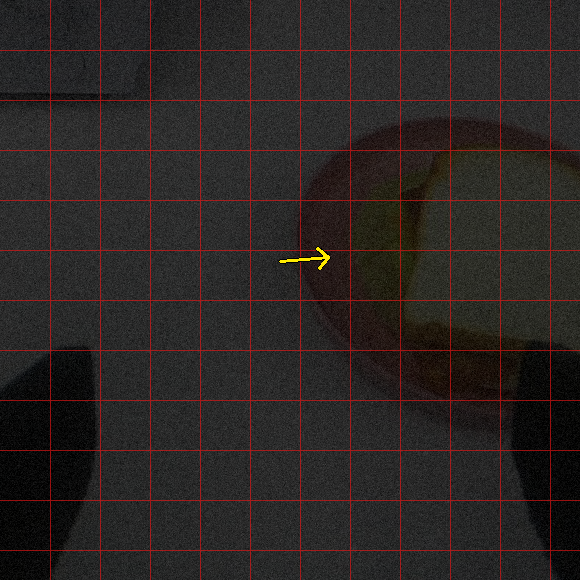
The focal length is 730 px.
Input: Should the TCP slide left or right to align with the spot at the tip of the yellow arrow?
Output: right
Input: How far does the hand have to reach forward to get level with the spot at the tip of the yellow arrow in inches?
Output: 11.4 inches
